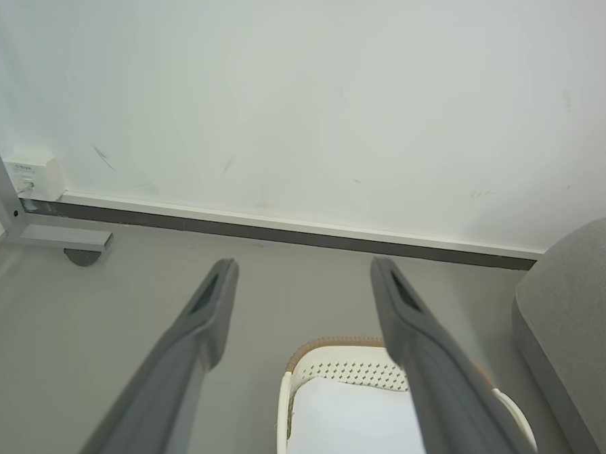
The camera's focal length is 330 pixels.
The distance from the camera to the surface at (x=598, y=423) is 44.9 cm.
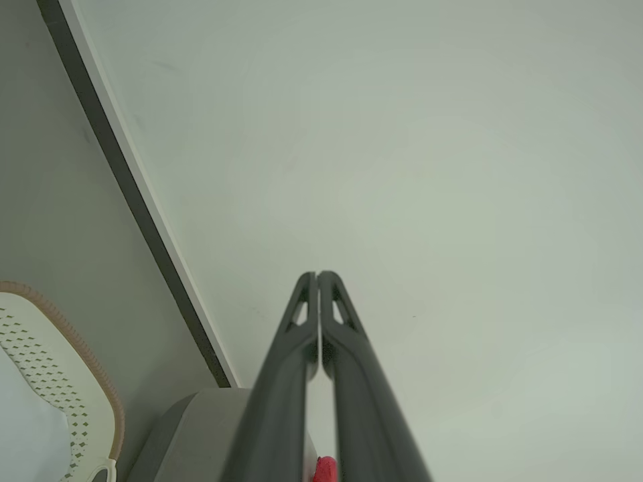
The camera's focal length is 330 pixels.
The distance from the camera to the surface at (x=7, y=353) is 38.1 cm.
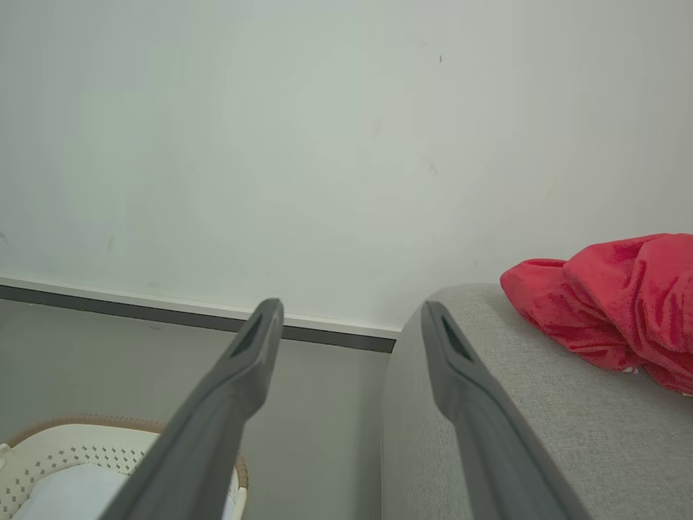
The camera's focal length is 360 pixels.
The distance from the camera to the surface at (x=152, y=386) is 66.5 cm.
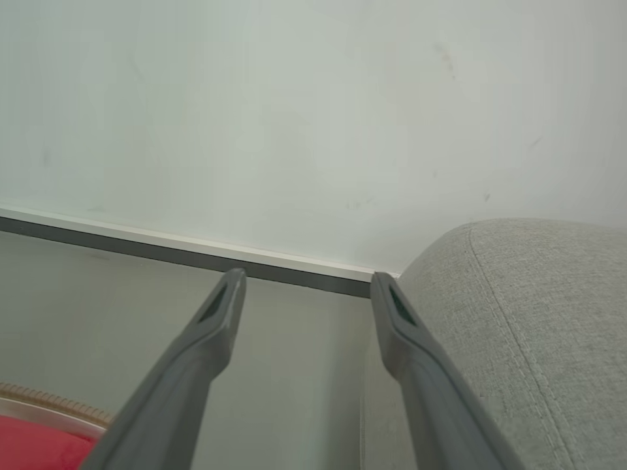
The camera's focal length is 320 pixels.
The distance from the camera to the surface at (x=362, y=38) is 42.0 cm.
